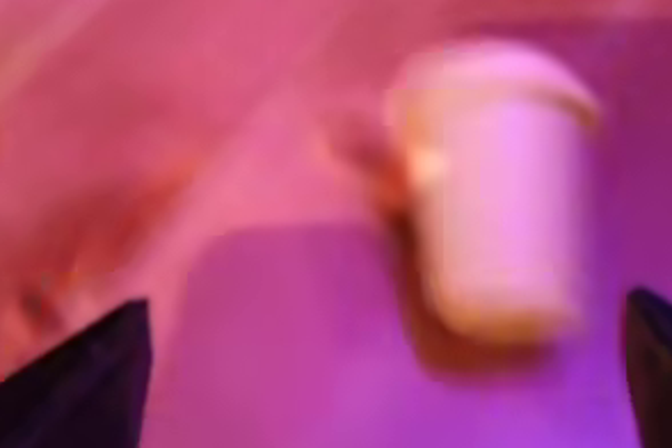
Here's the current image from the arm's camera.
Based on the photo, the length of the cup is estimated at 5.2 cm.
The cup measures 3.0 cm across.
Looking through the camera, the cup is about 17.8 cm away.
